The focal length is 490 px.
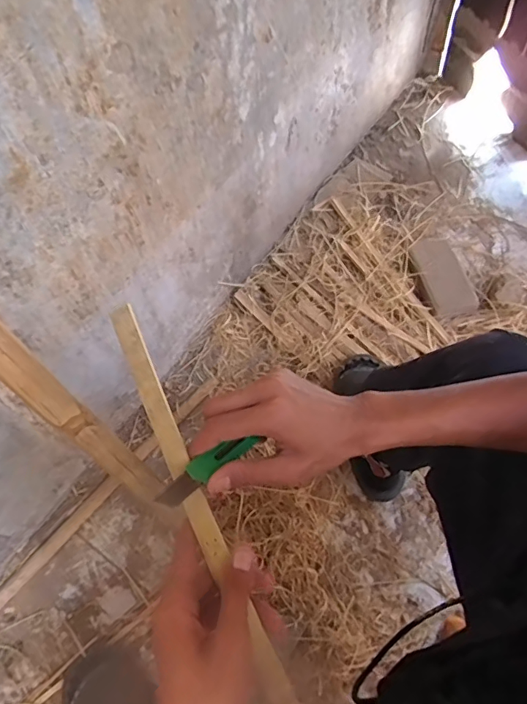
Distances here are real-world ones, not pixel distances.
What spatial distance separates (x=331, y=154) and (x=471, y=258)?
437 millimetres

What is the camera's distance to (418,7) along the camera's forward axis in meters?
1.28

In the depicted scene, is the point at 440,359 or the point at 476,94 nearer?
the point at 440,359

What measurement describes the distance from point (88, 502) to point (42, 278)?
1.616ft

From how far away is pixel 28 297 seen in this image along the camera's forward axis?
26.38 inches

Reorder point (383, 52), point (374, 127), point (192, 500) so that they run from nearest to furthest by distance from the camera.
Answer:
point (192, 500), point (383, 52), point (374, 127)

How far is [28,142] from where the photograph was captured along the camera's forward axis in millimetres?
564

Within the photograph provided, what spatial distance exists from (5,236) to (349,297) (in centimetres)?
71.5

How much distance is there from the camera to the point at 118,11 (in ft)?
1.91

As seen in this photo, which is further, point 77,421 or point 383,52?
point 383,52

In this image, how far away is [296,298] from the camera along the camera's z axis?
113.3 cm

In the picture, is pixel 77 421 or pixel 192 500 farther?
pixel 77 421

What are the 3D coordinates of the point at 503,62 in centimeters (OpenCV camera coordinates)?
(63.7, -76.6, 131.3)

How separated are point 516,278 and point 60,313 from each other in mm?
942

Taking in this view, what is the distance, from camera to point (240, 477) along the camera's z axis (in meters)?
0.37

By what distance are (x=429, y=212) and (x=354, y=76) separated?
36.8 cm

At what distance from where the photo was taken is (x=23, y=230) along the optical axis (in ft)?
2.02

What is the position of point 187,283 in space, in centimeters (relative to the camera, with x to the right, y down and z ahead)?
(-15.3, -13.7, 100.0)

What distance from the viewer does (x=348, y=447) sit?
0.40 metres

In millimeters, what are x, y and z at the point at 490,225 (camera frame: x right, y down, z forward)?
(559, -309, 1216)

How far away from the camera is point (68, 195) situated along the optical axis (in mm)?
647

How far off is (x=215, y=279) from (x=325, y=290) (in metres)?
0.25

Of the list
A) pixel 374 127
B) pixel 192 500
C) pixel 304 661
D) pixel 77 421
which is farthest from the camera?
pixel 374 127
